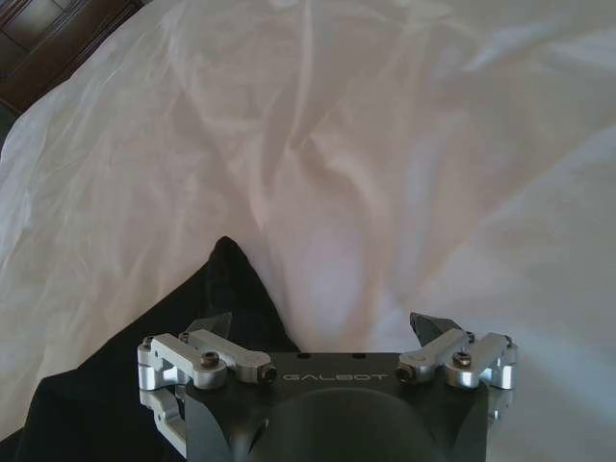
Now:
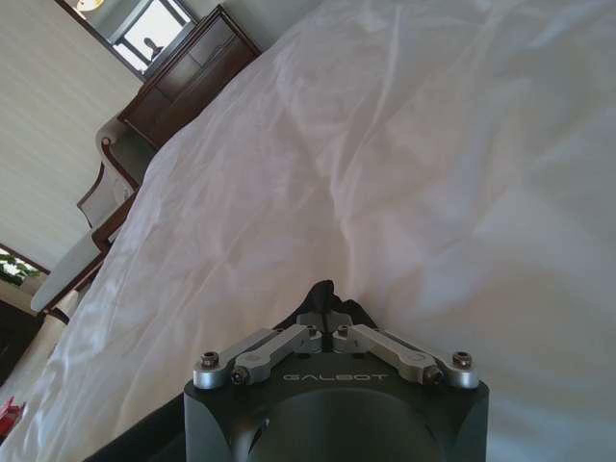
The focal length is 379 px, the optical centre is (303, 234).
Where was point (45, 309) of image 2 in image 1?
out of view
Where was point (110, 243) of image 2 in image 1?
out of view
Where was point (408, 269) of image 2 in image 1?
[357, 326]
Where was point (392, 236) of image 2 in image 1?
[334, 281]
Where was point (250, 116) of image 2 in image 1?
[139, 94]
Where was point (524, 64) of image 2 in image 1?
[460, 89]
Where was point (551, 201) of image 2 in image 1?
[508, 264]
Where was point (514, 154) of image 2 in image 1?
[463, 200]
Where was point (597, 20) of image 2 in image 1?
[528, 52]
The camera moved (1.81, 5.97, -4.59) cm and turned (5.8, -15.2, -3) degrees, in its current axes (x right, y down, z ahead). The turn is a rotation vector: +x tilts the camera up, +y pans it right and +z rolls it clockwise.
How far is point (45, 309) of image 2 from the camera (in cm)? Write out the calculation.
In image 1: out of view, so can't triangulate
Depth by eye ≈ 332.5 cm
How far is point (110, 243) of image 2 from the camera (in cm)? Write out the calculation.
In image 1: out of view, so can't triangulate
Depth by eye ≈ 180.5 cm
